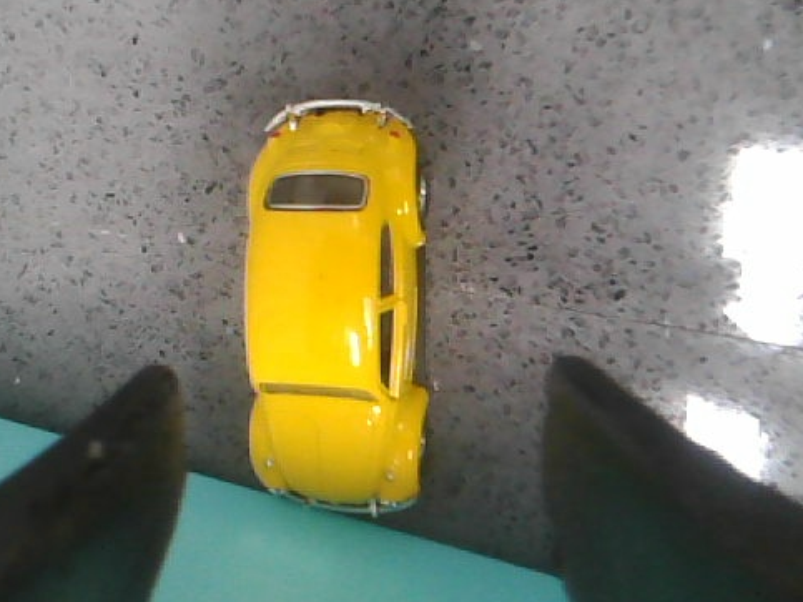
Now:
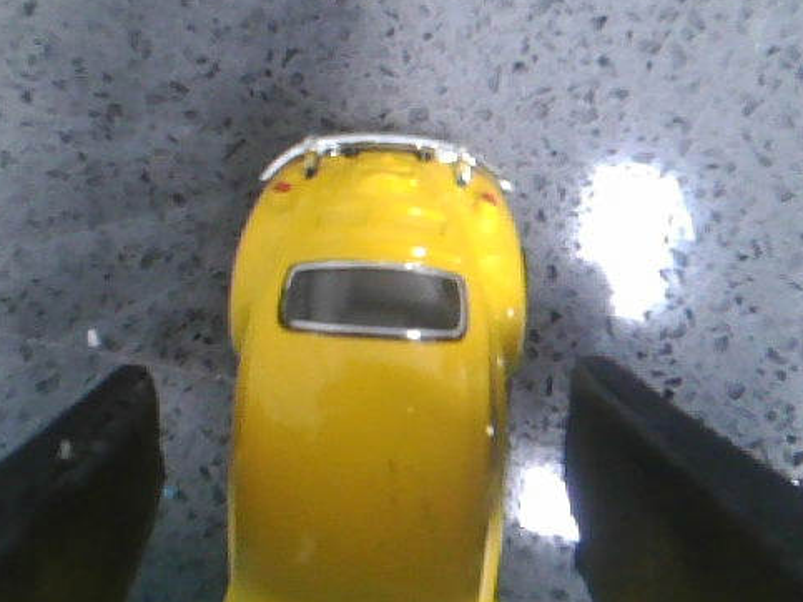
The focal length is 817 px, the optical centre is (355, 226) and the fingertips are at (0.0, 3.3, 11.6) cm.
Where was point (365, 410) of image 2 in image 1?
[308, 251]
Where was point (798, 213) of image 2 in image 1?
[606, 134]
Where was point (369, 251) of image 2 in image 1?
[316, 165]
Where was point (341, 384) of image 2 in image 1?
[296, 240]
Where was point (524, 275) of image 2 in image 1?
[417, 178]
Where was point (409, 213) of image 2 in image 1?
[341, 143]
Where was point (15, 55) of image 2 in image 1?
[129, 69]
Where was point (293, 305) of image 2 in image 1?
[273, 197]
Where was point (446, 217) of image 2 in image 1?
[364, 144]
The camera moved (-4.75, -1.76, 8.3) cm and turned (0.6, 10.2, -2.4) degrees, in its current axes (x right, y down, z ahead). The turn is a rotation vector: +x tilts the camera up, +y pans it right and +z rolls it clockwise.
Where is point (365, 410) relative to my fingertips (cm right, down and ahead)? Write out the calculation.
In image 1: (308, 251)
Lens distortion: small
With the camera's turn undone = (308, 251) rotated by (-0.6, -10.2, 2.4) degrees = (158, 255)
Parallax in x = 158 − 365 = -207 px
Pixels from centre = 158 − 355 = -197 px
Depth = (focal length × move right − pixels from centre × move ahead) / parallax = (817 × (-4.75) − (-197) × 8.3) / (-207) = (-3880.75 − (-1635.1)) / (-207) = -2245.65 / (-207) = 10.8 cm
Right of the camera = (x − centre x) × depth / focal length = (365 − 355) × 10.8 / 817 = 0.1 cm
Down from the camera = (y − centre y) × depth / focal length = (410 − 226) × 10.8 / 817 = 2.4 cm
Offset = (right, down, depth) − fingertips = (0.1, 2.4, 10.8) − (0.0, 3.3, 11.6) = (0.1, -0.9, -0.8) cm
Between the fingers? maybe
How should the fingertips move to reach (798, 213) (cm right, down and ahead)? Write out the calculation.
In image 1: (606, 134)
Lens distortion: small
With the camera's turn undone = (606, 134) rotated by (-0.6, -10.2, 2.4) degrees = (457, 153)
Parallax in x = 457 − 798 = -341 px
Pixels from centre = 457 − 355 = 102 px
Depth = (focal length × move right − pixels from centre × move ahead) / parallax = (817 × (-4.75) − 102 × 8.3) / (-341) = (-3880.75 − 846.6) / (-341) = -4727.35 / (-341) = 13.9 cm
Right of the camera = (x − centre x) × depth / focal length = (798 − 355) × 13.9 / 817 = 7.5 cm
Down from the camera = (y − centre y) × depth / focal length = (213 − 226) × 13.9 / 817 = -0.2 cm
Offset = (right, down, depth) − fingertips = (7.5, -0.2, 13.9) − (0.0, 3.3, 11.6) = (7.5, -3.5, 2.3) cm
Between the fingers? no
